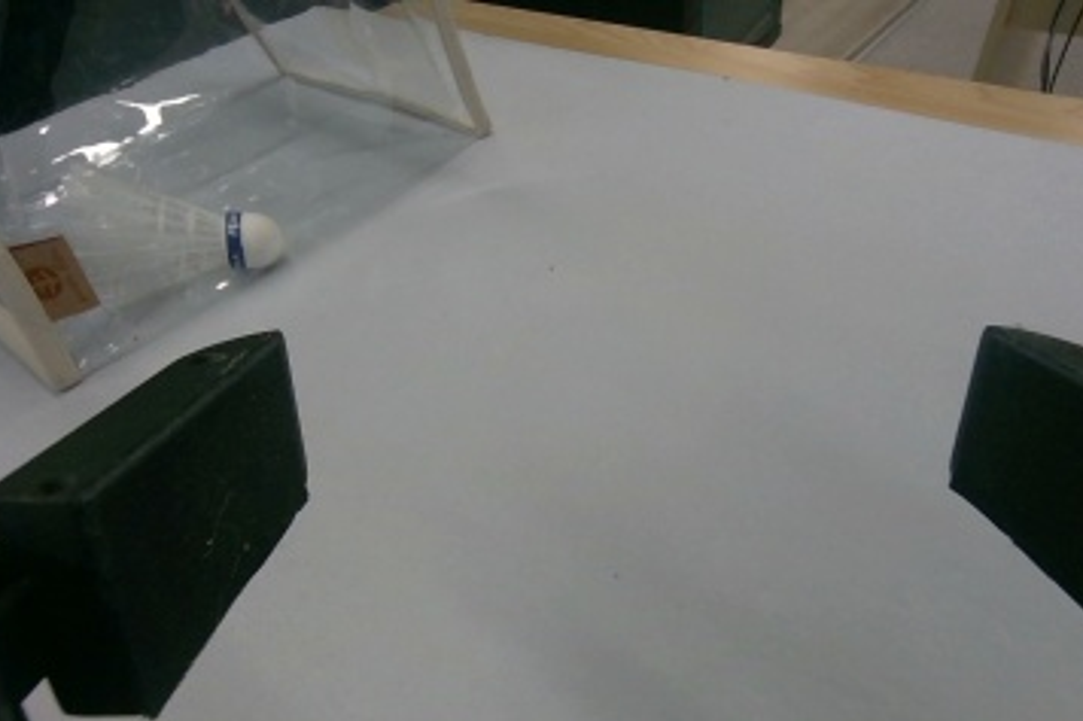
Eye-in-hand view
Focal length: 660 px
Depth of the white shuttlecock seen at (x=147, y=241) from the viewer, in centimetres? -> 31.3
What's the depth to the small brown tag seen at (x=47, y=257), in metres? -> 0.245
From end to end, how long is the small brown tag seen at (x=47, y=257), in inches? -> 1.1
